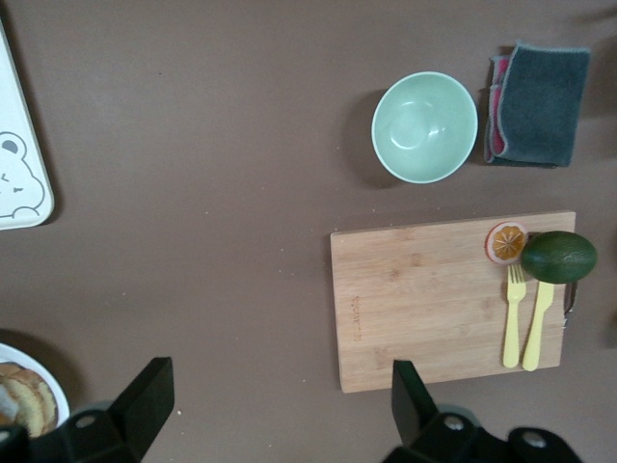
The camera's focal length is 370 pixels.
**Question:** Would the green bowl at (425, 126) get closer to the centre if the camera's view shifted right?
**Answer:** yes

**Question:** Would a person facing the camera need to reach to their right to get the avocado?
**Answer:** no

